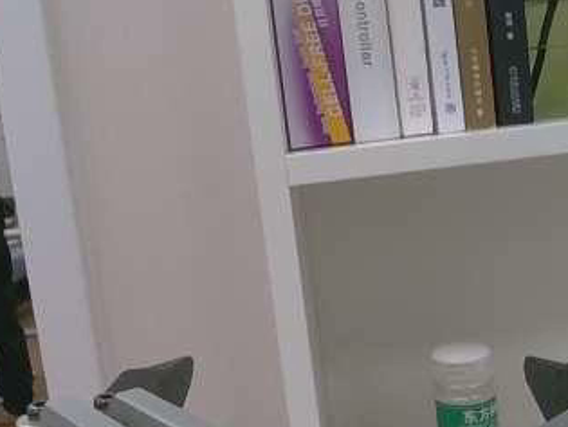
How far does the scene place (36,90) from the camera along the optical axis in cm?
65.2

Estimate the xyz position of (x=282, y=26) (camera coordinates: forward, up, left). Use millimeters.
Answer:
(457, 121, 1)

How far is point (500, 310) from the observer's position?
655 mm

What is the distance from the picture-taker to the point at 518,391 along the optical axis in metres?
0.662

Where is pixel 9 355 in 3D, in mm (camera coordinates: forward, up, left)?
(2995, -589, 1131)

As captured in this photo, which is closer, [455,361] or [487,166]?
[455,361]

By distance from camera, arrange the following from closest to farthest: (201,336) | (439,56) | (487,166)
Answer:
(439,56)
(487,166)
(201,336)

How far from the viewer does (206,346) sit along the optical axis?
0.683 meters

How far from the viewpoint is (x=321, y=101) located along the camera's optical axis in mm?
462

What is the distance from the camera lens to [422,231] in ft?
2.129

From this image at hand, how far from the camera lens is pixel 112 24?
649 mm

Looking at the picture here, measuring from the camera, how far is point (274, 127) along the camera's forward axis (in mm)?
405

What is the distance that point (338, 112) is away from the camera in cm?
46.2

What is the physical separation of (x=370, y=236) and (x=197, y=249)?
162 millimetres

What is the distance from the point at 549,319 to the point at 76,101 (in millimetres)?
484

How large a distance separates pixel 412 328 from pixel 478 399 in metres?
0.213

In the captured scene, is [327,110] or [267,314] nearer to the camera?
[327,110]

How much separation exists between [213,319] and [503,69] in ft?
1.201

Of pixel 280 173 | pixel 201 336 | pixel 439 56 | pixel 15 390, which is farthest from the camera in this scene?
pixel 15 390

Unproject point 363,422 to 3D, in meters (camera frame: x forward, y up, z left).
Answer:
(0.672, -0.199, -0.076)

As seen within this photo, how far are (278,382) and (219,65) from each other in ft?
0.995

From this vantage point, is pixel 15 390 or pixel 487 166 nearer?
pixel 487 166

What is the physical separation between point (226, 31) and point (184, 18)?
1.54 inches
